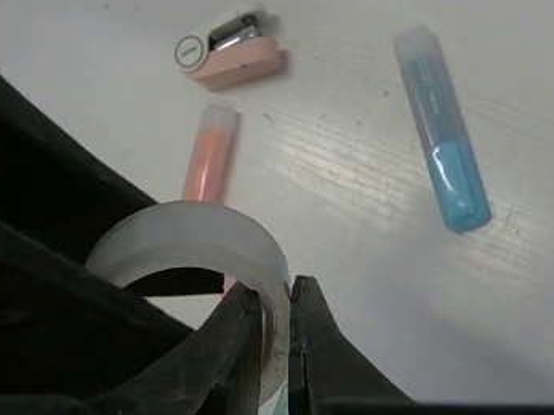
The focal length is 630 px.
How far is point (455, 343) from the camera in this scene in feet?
1.079

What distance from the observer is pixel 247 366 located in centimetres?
10.8

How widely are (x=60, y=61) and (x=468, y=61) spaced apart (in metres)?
0.306

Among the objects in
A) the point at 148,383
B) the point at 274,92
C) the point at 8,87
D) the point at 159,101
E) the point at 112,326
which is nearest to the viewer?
the point at 148,383

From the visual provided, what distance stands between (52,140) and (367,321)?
0.244 meters

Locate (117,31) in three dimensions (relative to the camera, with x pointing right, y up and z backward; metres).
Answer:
(-0.116, 0.129, -0.465)

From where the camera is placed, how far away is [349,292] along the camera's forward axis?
1.176ft

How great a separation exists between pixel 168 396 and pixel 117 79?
0.408 m

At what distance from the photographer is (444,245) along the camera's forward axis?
1.113ft

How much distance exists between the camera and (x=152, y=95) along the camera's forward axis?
442mm

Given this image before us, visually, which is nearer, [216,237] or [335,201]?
[216,237]

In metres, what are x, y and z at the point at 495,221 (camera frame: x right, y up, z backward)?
(0.116, -0.008, -0.329)

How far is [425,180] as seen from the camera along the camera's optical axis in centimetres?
35.0

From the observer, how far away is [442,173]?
33.2 centimetres

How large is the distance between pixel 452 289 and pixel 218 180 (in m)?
0.159

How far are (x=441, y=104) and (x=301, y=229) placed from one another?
0.356ft

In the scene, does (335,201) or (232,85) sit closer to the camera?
(335,201)

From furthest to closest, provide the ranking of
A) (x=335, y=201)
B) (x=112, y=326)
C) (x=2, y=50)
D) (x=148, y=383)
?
1. (x=2, y=50)
2. (x=335, y=201)
3. (x=112, y=326)
4. (x=148, y=383)

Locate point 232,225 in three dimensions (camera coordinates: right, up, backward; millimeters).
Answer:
(-9, -4, -137)

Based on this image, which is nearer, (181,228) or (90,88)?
(181,228)

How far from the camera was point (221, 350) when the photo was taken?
0.323 ft

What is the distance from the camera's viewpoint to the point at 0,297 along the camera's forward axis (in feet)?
0.390

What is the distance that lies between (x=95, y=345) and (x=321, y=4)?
31.8 centimetres
